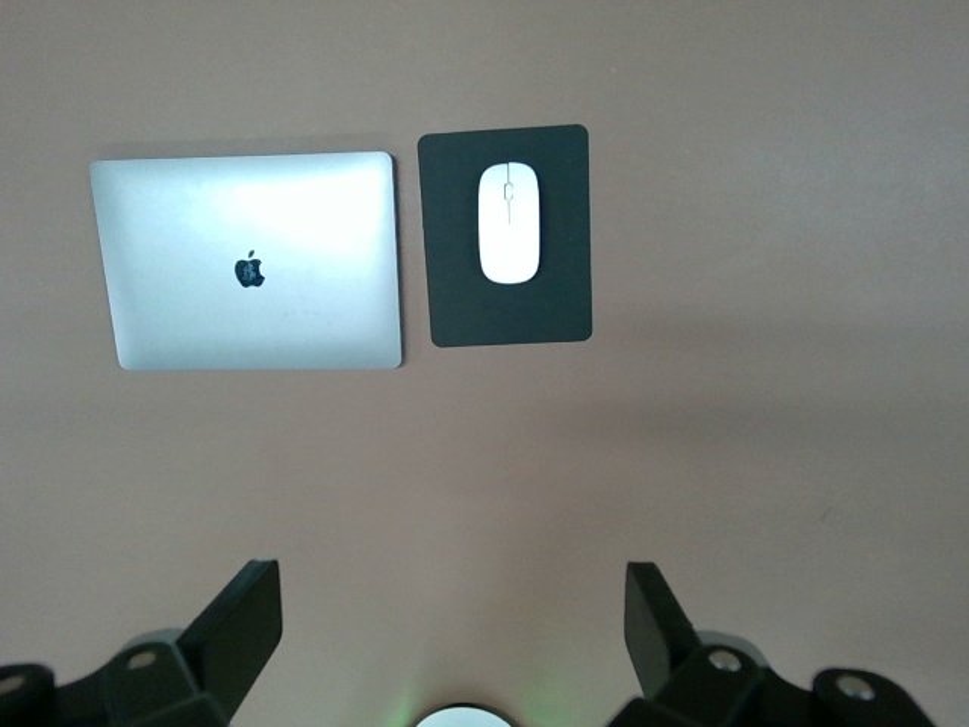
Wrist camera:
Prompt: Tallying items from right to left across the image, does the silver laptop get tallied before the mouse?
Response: no

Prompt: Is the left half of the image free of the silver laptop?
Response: no

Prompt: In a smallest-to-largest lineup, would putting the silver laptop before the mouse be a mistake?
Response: yes

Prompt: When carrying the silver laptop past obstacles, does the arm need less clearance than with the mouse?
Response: no

